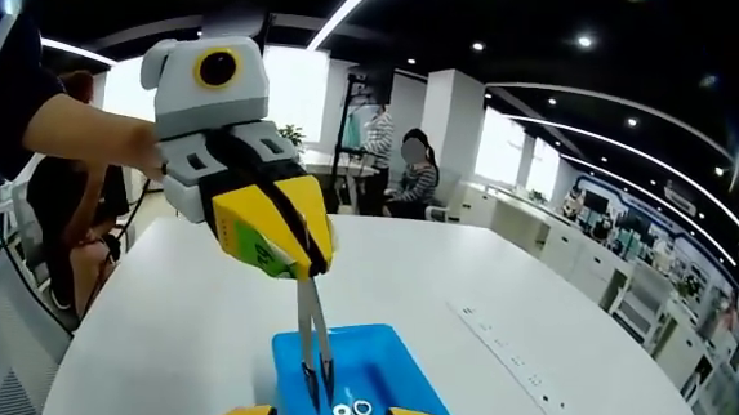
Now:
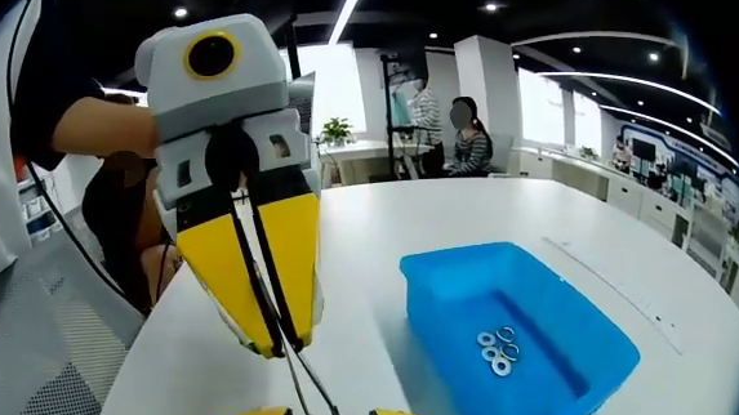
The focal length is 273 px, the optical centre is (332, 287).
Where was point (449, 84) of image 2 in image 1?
[412, 109]
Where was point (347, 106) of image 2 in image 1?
[305, 116]
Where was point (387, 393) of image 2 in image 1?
out of view
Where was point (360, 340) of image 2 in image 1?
[235, 397]
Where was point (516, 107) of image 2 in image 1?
[474, 143]
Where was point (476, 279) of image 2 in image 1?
[348, 353]
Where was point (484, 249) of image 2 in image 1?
[358, 330]
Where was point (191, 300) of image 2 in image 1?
[108, 328]
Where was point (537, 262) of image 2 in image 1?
[406, 351]
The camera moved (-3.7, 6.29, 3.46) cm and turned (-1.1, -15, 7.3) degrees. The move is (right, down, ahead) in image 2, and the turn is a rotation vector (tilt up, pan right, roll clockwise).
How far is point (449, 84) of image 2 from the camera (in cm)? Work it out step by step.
Match in image 1: (412, 109)
Lens distortion: too large to triangulate
Depth ≈ 326.7 cm
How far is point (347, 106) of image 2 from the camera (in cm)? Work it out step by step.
Match in image 1: (305, 116)
Lens distortion: too large to triangulate
Depth ≈ 353.9 cm
